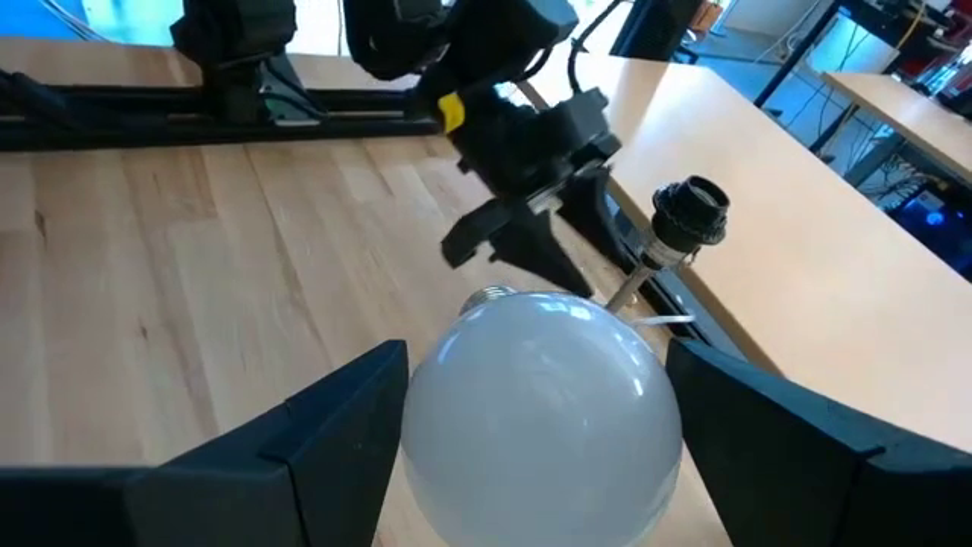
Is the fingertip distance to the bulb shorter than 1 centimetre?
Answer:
no
